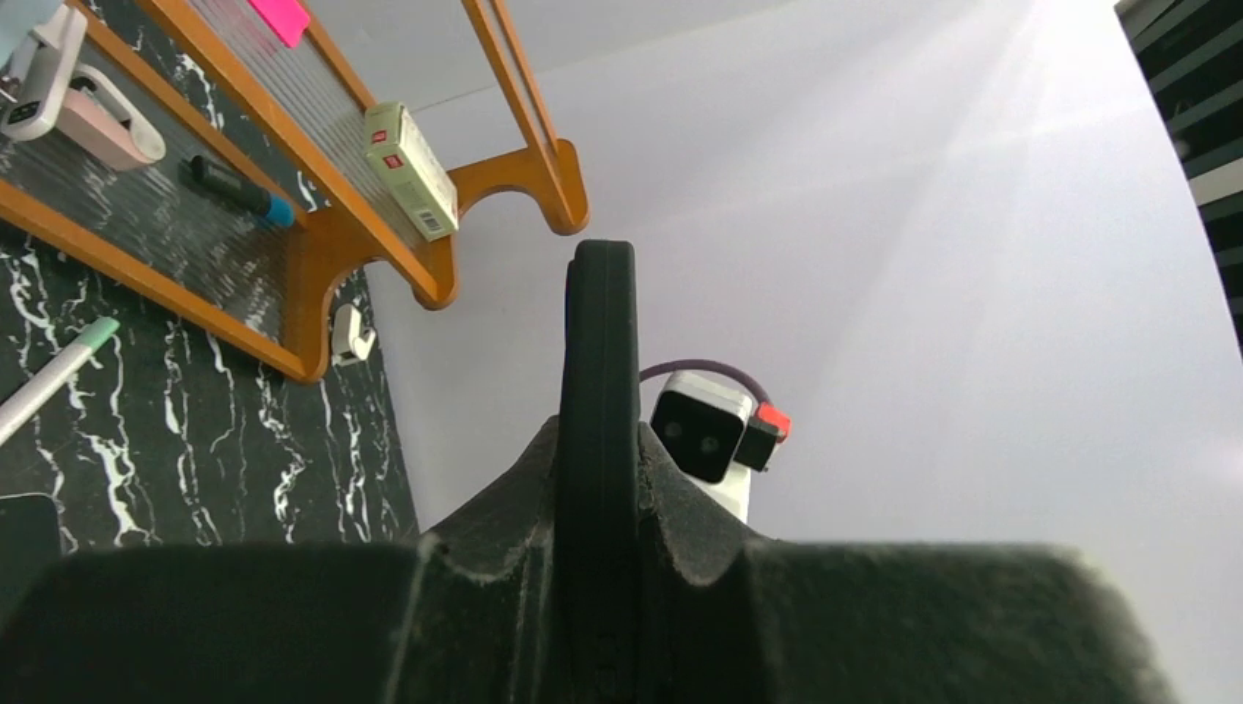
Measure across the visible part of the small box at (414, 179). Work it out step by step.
Real size ≈ 12.5 cm
Edges: (370, 107), (449, 236)
Size in pixels = sqrt((449 - 370)^2 + (236 - 107)^2) = 151 px
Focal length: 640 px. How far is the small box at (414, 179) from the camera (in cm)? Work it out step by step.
Distance from the camera = focal length * real size / size in pixels = 640 * 12.5 / 151 = 53.0 cm
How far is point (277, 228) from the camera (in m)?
0.618
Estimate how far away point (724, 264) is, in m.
0.778
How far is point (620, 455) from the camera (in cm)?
10.0
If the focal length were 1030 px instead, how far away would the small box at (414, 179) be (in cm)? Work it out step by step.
Distance from the camera = focal length * real size / size in pixels = 1030 * 12.5 / 151 = 85.3 cm
